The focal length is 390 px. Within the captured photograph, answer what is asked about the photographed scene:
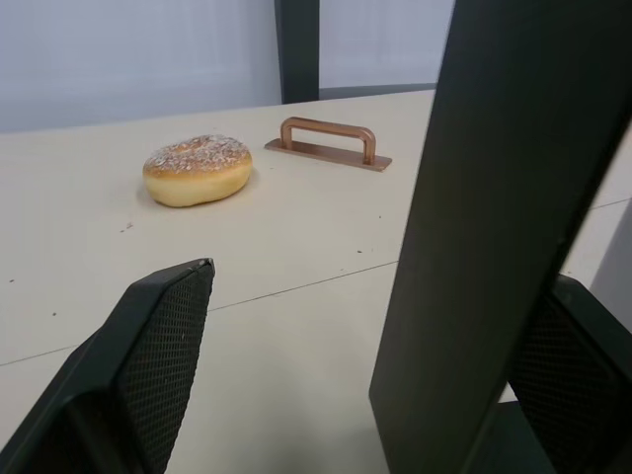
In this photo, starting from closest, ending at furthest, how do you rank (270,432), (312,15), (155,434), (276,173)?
(155,434), (270,432), (276,173), (312,15)

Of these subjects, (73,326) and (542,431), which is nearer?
(542,431)

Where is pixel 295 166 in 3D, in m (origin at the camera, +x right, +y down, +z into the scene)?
(-0.017, -0.069, 0.385)

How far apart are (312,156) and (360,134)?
0.184 ft

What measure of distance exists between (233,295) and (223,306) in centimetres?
1.0

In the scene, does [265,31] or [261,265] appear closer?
[261,265]

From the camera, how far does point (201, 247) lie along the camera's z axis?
0.264m

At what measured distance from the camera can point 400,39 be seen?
0.905 m

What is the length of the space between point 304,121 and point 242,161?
3.97 inches

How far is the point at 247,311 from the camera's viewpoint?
0.210m

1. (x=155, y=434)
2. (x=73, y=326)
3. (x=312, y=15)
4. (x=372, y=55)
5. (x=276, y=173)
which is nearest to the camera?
(x=155, y=434)

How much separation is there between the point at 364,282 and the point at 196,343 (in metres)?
0.153

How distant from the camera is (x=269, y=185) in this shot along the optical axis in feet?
1.152

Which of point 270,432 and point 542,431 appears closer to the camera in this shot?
point 542,431

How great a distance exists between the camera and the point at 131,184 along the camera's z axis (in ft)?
1.159

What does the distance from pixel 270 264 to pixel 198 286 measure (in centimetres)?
15.7

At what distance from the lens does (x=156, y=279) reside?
78 millimetres

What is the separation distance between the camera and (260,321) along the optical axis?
0.667ft

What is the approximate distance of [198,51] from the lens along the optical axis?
67.5 centimetres

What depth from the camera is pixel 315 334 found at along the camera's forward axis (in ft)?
0.641

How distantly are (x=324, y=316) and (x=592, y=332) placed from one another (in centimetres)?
15.1

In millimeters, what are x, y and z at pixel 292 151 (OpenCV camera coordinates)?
(-21, -88, 408)

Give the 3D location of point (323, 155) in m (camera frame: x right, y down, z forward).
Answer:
(0.010, -0.082, 0.398)
